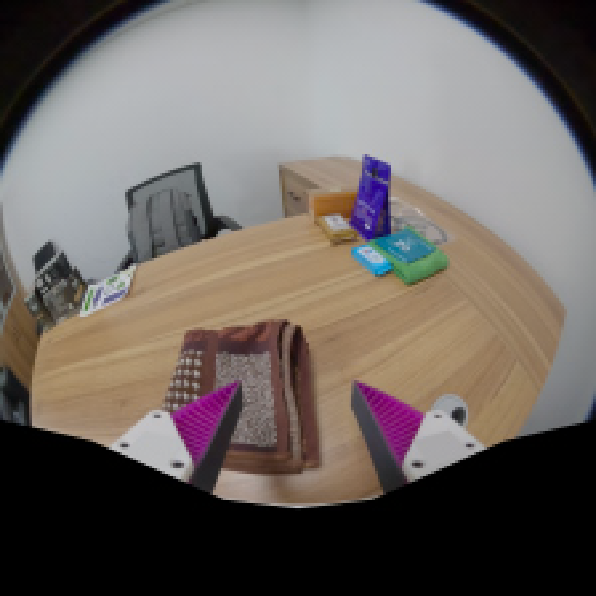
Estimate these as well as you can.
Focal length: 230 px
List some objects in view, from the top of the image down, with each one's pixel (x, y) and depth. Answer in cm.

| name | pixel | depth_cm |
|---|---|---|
| black office chair | [190, 182] | 91.2 |
| wooden cabinet | [296, 190] | 107.1 |
| orange cardboard box | [320, 200] | 56.6 |
| purple bag | [371, 214] | 49.2 |
| clear plastic container | [403, 214] | 62.2 |
| gray backpack | [160, 224] | 81.7 |
| blue small packet | [405, 246] | 45.8 |
| blue small packet | [365, 254] | 45.6 |
| green wipes package | [405, 259] | 42.7 |
| brown folded cloth | [275, 429] | 21.5 |

